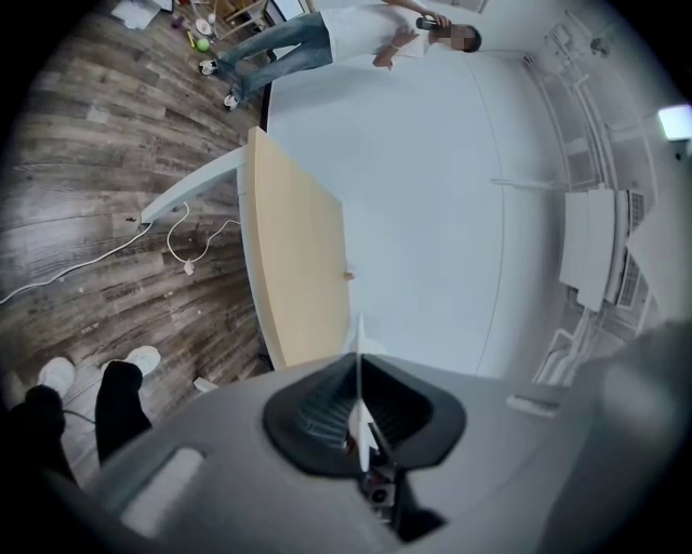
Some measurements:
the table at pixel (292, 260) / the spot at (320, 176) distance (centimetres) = 106.0
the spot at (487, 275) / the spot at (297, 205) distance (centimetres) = 161.2
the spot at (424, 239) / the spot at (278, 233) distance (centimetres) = 116.0
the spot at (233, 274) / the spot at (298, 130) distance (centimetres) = 133.2
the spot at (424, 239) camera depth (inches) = 48.5
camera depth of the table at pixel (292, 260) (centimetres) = 47.0
